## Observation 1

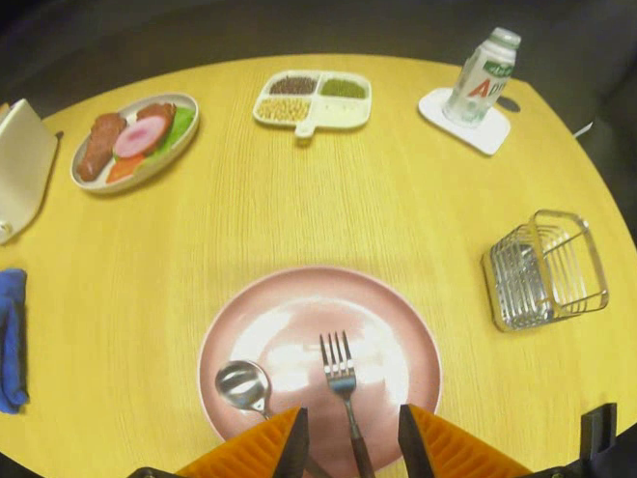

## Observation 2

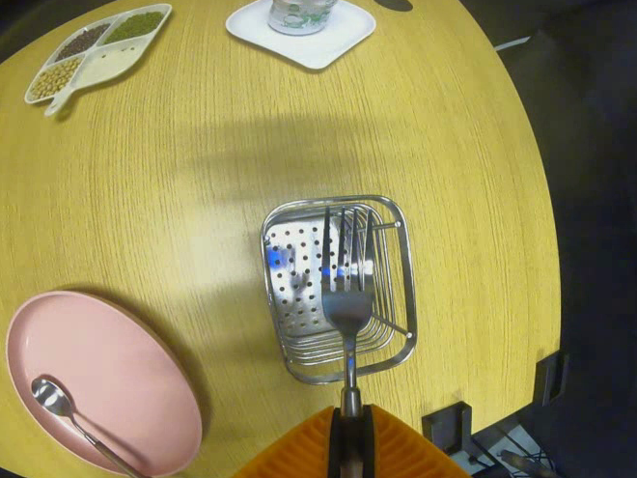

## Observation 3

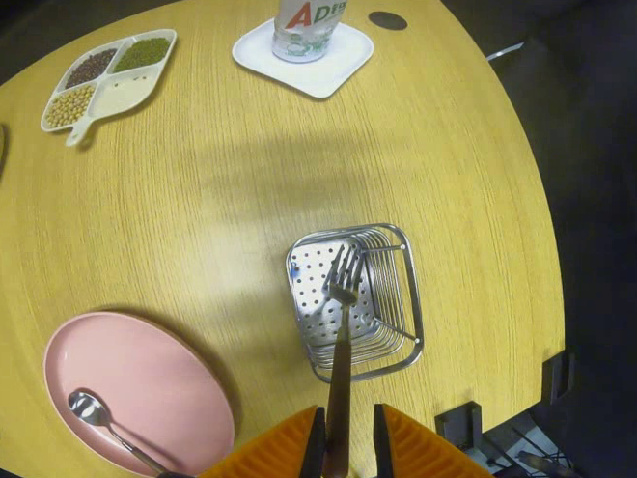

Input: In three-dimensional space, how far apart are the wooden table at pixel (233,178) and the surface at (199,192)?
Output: ~3.5 centimetres
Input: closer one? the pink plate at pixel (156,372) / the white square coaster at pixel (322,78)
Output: The pink plate
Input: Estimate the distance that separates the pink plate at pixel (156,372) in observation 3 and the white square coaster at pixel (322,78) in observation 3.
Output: ~37.5 centimetres
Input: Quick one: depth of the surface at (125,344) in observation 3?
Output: ~22.7 centimetres
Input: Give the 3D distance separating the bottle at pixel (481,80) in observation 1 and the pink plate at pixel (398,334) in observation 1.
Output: ~39.7 centimetres
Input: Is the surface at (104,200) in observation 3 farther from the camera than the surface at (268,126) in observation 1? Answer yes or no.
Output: No
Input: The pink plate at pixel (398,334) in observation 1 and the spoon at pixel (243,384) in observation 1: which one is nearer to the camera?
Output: The spoon
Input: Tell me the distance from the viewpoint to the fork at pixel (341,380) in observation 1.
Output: ~22.8 centimetres
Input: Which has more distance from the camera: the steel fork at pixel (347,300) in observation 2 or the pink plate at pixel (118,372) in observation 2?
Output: The pink plate
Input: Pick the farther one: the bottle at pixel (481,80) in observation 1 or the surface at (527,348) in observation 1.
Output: The bottle at pixel (481,80) in observation 1
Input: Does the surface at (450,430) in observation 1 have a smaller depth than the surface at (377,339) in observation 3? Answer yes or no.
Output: Yes
